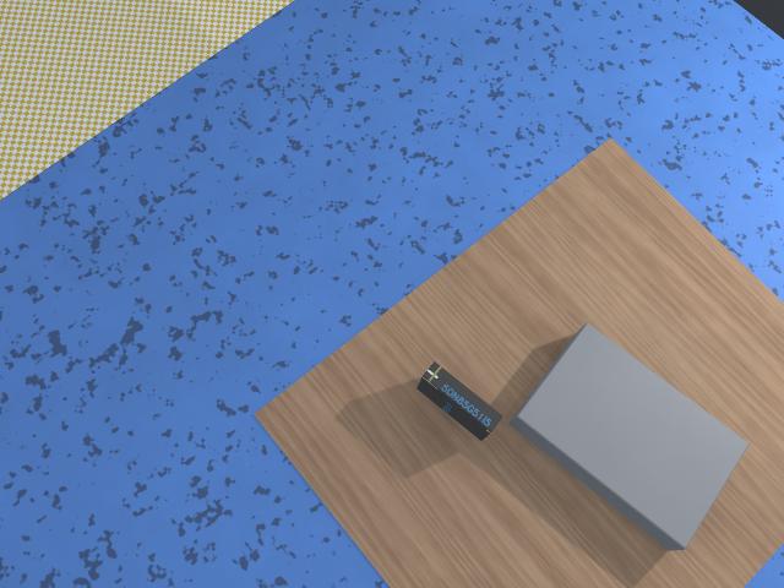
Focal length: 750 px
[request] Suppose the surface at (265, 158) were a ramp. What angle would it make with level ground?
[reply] About 0°.
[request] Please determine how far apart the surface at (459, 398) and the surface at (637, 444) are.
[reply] About 11.7 centimetres.
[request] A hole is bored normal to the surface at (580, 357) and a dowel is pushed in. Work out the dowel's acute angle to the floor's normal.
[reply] About 0°.
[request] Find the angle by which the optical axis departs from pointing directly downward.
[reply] About 21°.
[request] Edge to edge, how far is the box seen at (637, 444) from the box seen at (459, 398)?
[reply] About 1.0 centimetres.
